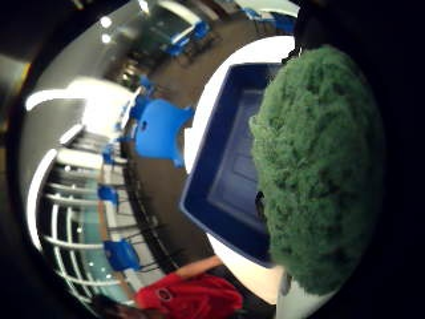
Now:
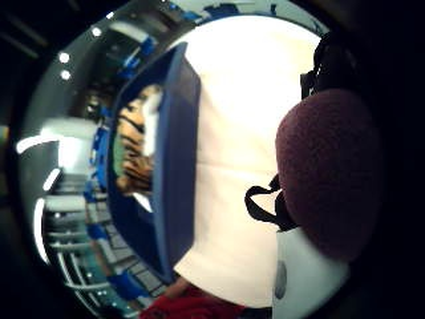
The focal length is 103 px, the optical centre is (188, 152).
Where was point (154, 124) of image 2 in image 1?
moved
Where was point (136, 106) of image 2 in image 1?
moved
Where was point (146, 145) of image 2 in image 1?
moved
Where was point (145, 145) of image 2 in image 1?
moved
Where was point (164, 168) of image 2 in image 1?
moved
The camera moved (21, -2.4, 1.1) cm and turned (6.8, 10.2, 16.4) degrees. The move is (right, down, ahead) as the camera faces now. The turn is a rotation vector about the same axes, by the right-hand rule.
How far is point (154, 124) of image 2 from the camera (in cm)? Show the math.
In image 1: it moved, so can't triangulate
Depth ≈ 10.4 cm
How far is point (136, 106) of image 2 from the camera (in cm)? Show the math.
In image 1: it moved, so can't triangulate
Depth ≈ 10.3 cm
